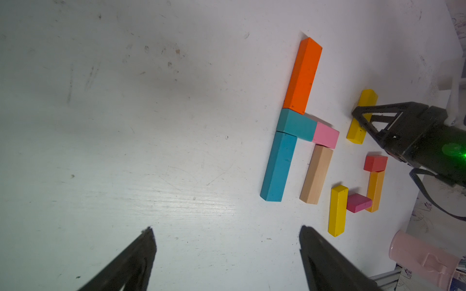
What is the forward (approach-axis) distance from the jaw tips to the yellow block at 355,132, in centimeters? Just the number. 21.0
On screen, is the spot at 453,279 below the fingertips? yes
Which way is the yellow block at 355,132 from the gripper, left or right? right
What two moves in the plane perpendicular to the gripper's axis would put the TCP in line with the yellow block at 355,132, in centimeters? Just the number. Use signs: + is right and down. 22.8, 2.9
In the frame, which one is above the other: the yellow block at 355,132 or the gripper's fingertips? the yellow block at 355,132
